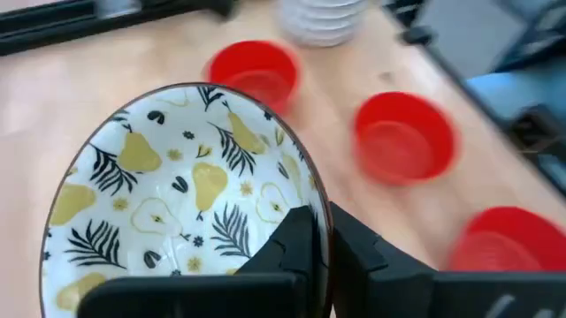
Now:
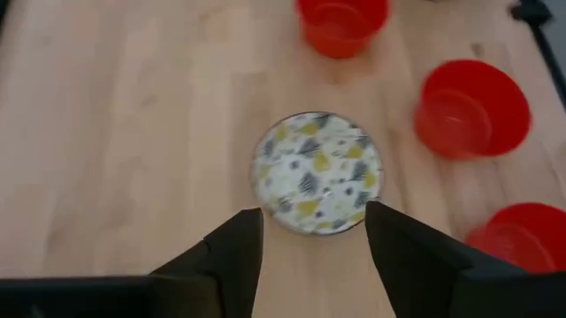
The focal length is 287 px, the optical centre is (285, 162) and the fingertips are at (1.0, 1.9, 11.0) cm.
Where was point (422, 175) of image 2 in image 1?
[383, 209]
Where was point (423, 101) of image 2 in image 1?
[358, 139]
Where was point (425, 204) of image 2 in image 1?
[395, 234]
